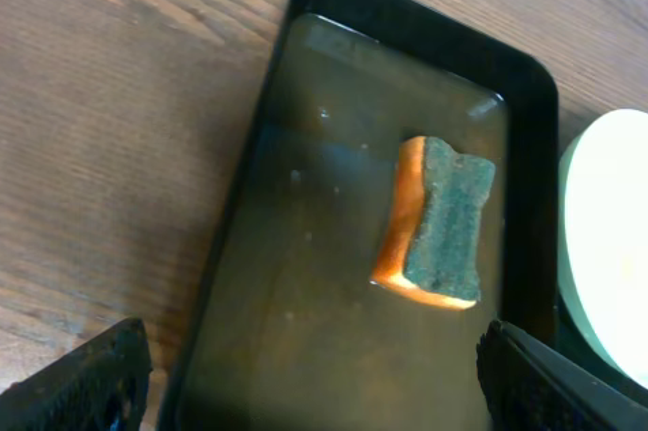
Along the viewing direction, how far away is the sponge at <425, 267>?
It's about 9.1in away.
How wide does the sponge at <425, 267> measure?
That'd be about 1.9in.
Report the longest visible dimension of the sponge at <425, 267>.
close to 3.4in
